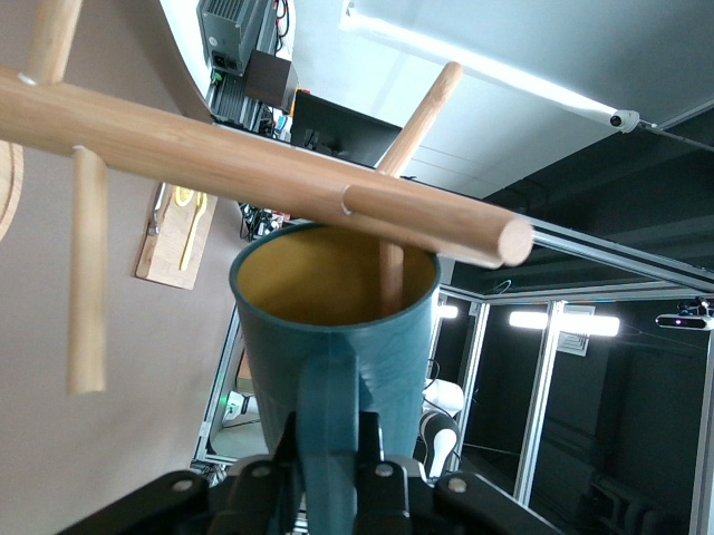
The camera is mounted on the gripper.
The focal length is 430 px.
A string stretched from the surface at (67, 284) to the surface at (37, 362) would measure 3.1 inches.
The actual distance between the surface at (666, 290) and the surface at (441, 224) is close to 48.8 inches.
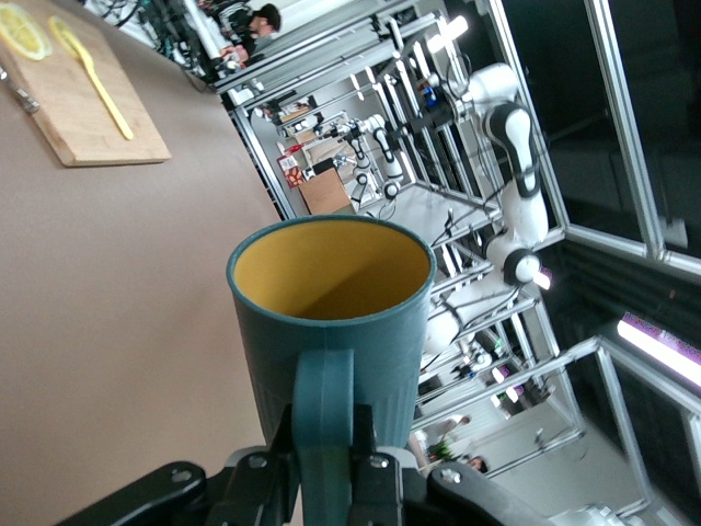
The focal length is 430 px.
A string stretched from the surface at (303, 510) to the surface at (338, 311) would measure 3.5 inches.
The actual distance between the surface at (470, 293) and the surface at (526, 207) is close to 11.6 inches.
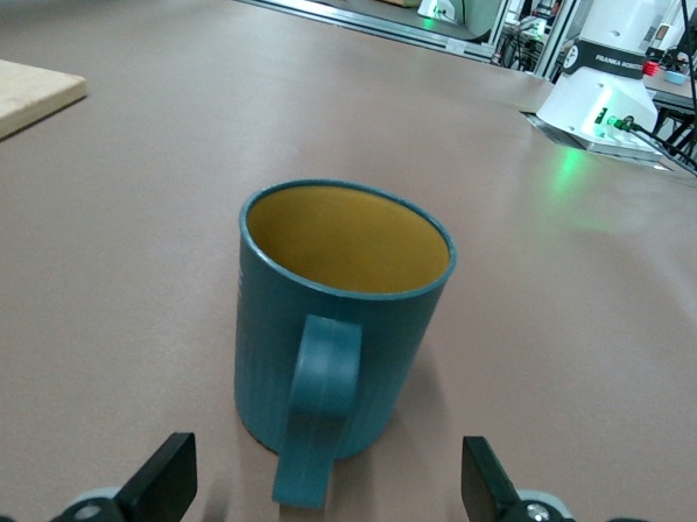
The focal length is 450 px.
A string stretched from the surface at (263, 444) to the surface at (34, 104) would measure 15.2 inches.
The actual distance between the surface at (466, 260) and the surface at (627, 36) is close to 23.4 inches.
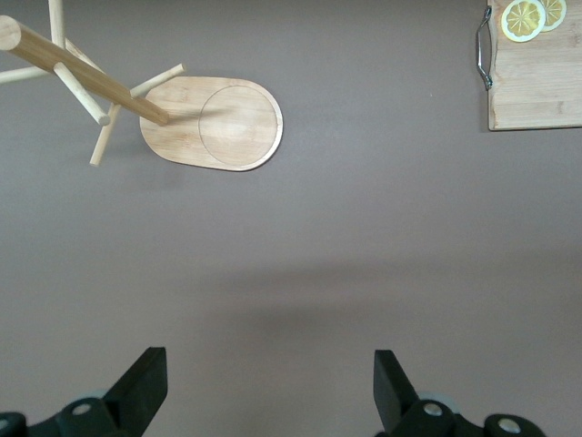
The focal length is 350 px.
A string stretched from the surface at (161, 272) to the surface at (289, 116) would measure 12.6 inches.
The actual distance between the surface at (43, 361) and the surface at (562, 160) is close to 35.0 inches.
